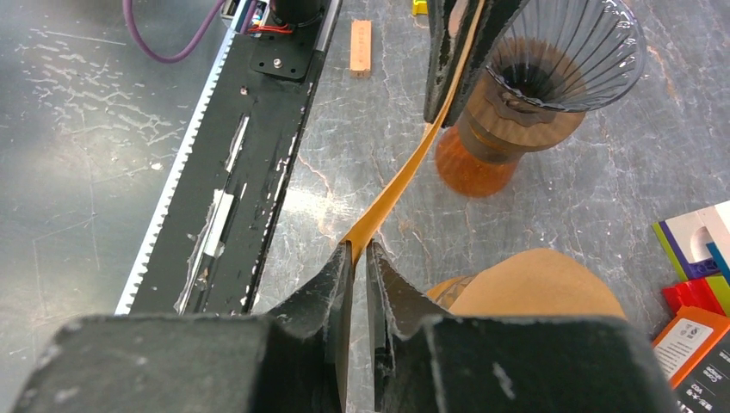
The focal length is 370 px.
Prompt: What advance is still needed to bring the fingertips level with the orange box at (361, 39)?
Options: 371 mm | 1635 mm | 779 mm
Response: 371 mm

